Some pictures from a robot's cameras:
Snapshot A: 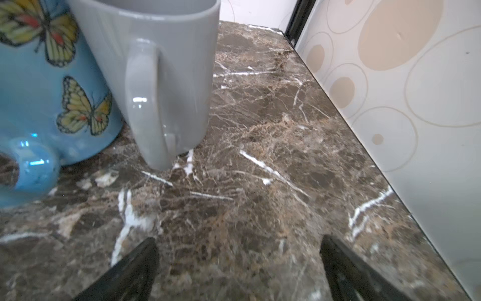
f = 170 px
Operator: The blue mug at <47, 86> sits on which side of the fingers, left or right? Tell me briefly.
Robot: The blue mug at <47, 86>? left.
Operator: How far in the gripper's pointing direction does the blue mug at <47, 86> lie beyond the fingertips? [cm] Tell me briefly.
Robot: That'd be 3.7 centimeters.
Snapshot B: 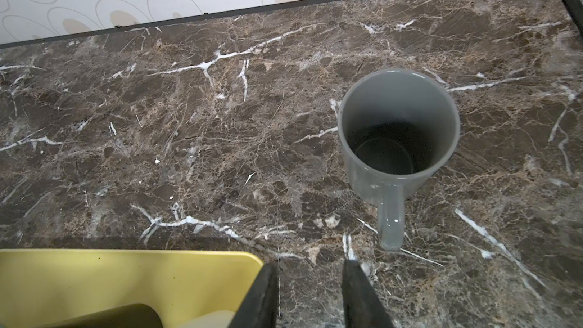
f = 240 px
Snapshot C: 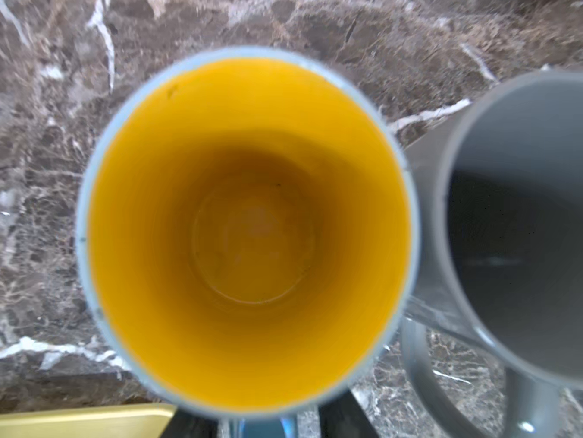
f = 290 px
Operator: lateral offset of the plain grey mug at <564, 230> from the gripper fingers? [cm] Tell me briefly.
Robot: Should be 11.6 centimeters right.
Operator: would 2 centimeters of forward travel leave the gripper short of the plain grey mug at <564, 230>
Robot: yes
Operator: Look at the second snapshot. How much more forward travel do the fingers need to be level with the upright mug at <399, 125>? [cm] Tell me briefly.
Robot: Roughly 15.6 centimeters ahead of the tips.
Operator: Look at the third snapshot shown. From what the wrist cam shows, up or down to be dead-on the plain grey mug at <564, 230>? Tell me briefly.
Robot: Move the hand up.
